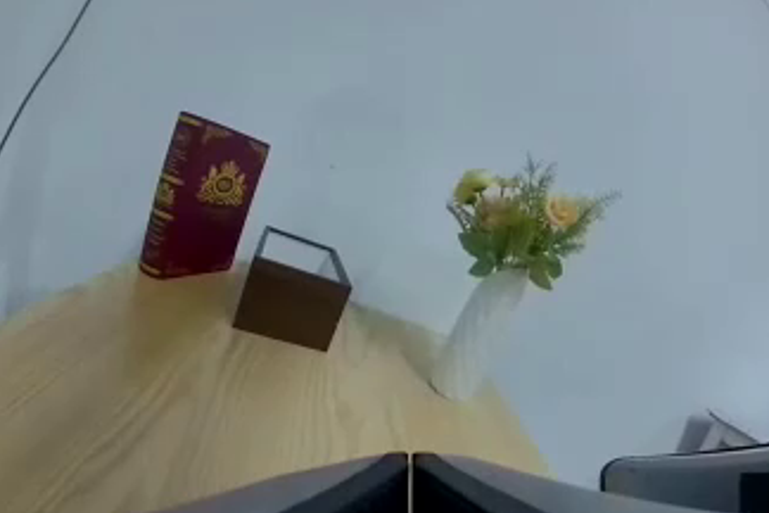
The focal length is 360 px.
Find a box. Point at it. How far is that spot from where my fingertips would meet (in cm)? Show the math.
Where the fingertips would meet: pixel (429, 447), depth ≈ 11.0 cm
Box: pixel (293, 295), depth ≈ 42.0 cm
Ahead = object depth − fingertip depth = 42.0 − 11.0 = 31.0 cm
Right of the fingertips ≈ -14.3 cm
Down from the fingertips ≈ -3.8 cm
Total distance = √(ahead² + right² + down²) = √(31.0² + (-14.3)² + (-3.8)²) = 34.4 cm
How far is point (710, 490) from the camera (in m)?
0.100
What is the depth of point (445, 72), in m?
0.619
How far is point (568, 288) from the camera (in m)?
0.758
